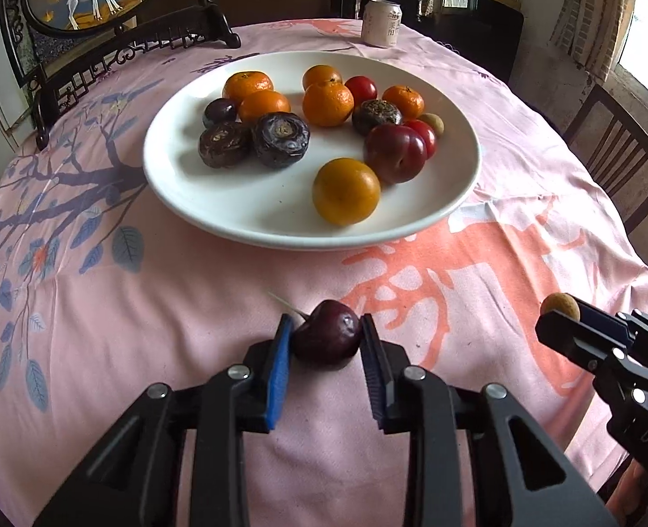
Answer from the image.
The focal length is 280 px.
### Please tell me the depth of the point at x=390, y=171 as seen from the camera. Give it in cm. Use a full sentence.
The estimated depth of the point at x=390, y=171 from the camera is 15.6 centimetres.

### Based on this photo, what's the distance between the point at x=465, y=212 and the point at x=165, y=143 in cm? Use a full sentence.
Measured in 3D, the distance from the point at x=465, y=212 to the point at x=165, y=143 is 22.3 centimetres.

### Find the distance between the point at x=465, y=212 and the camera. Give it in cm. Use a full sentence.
Seen from the camera, the point at x=465, y=212 lies at a depth of 17.4 centimetres.

